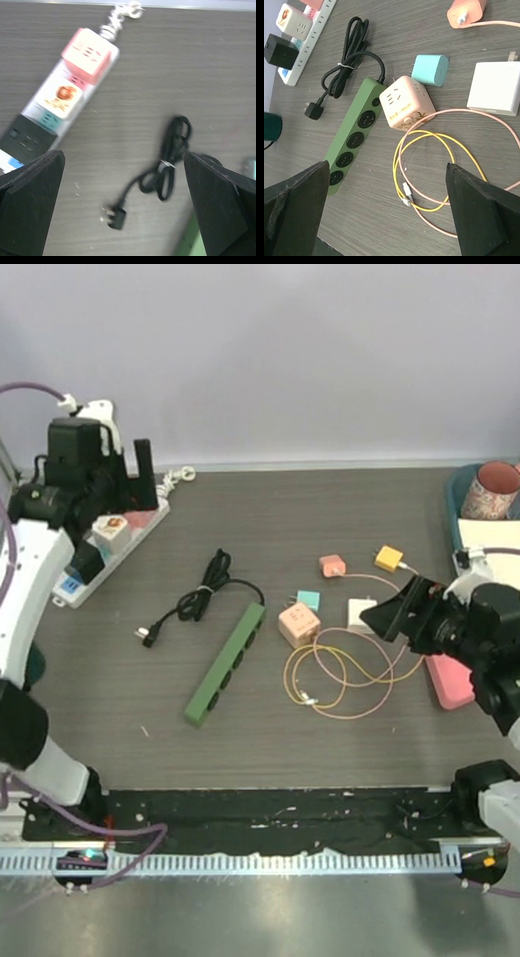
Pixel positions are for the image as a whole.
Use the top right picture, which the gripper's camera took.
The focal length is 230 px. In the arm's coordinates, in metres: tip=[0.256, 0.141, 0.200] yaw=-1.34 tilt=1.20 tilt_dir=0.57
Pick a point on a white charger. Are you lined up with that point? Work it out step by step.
White charger: pixel (497, 88)
Spot straight below the gripper: (482, 176)
Gap right in the picture ~ 0.035 m
Gap up in the picture ~ 0.097 m
Picture right, in the arm's axes = (cos(yaw), sin(yaw)) = (cos(-1.34), sin(-1.34)) = (0.229, -0.973)
Picture up, in the arm's axes = (-sin(yaw), cos(yaw)) = (0.973, 0.229)
Move = gap right * picture right + gap up * picture up = 0.035 * (0.229, -0.973) + 0.097 * (0.973, 0.229) = (0.102, -0.012) m
New position = tip + move = (0.256, 0.141) + (0.102, -0.012) = (0.358, 0.129) m
Distance to move = sqrt(0.102**2 + (-0.012)**2) = 0.103 m
Lined up (within 0.02 m)? 0.103 >= 0.02, so no
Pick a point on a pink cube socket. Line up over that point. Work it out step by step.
Pink cube socket: pixel (407, 101)
Spot straight below the gripper: (482, 176)
Gap right in the picture ~ -0.071 m
Gap up in the picture ~ 0.098 m
Picture right, in the arm's axes = (cos(yaw), sin(yaw)) = (cos(-1.34), sin(-1.34)) = (0.229, -0.973)
Picture up, in the arm's axes = (-sin(yaw), cos(yaw)) = (0.973, 0.229)
Move = gap right * picture right + gap up * picture up = -0.071 * (0.229, -0.973) + 0.098 * (0.973, 0.229) = (0.079, 0.092) m
New position = tip + move = (0.256, 0.141) + (0.079, 0.092) = (0.335, 0.233) m
Distance to move = sqrt(0.079**2 + 0.092**2) = 0.121 m
Already lined up (within 0.02 m)? 0.121 >= 0.02, so no
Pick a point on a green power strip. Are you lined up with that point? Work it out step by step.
Green power strip: pixel (354, 130)
Spot straight below the gripper: (482, 176)
Gap right in the picture ~ -0.201 m
Gap up in the picture ~ 0.082 m
Picture right, in the arm's axes = (cos(yaw), sin(yaw)) = (cos(-1.34), sin(-1.34)) = (0.229, -0.973)
Picture up, in the arm's axes = (-sin(yaw), cos(yaw)) = (0.973, 0.229)
Move = gap right * picture right + gap up * picture up = -0.201 * (0.229, -0.973) + 0.082 * (0.973, 0.229) = (0.034, 0.214) m
New position = tip + move = (0.256, 0.141) + (0.034, 0.214) = (0.290, 0.355) m
Distance to move = sqrt(0.034**2 + 0.214**2) = 0.217 m
Lined up (within 0.02 m)? 0.217 >= 0.02, so no
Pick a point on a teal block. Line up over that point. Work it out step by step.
Teal block: pixel (430, 70)
Spot straight below the gripper: (482, 176)
Gap right in the picture ~ -0.049 m
Gap up in the picture ~ 0.149 m
Picture right, in the arm's axes = (cos(yaw), sin(yaw)) = (cos(-1.34), sin(-1.34)) = (0.229, -0.973)
Picture up, in the arm's axes = (-sin(yaw), cos(yaw)) = (0.973, 0.229)
Move = gap right * picture right + gap up * picture up = -0.049 * (0.229, -0.973) + 0.149 * (0.973, 0.229) = (0.134, 0.082) m
New position = tip + move = (0.256, 0.141) + (0.134, 0.082) = (0.390, 0.223) m
Distance to move = sqrt(0.134**2 + 0.082**2) = 0.157 m
Already lined up (within 0.02 m)? 0.157 >= 0.02, so no
